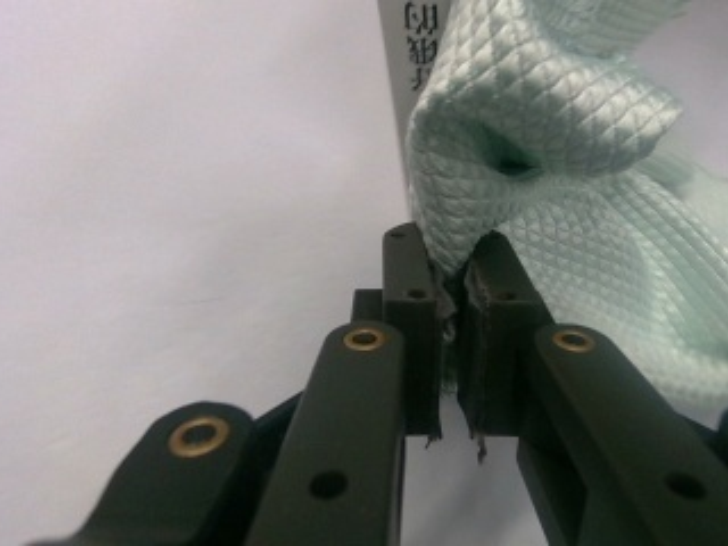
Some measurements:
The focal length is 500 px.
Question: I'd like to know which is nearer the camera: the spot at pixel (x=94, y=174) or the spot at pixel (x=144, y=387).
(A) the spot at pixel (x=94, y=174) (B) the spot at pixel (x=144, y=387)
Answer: (B)

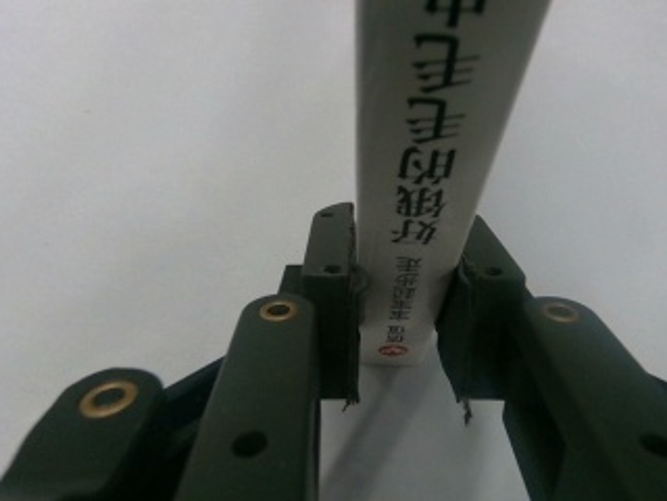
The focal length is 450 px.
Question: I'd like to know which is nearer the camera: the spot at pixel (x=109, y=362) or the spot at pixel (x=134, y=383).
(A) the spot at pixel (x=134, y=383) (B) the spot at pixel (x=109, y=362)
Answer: (A)

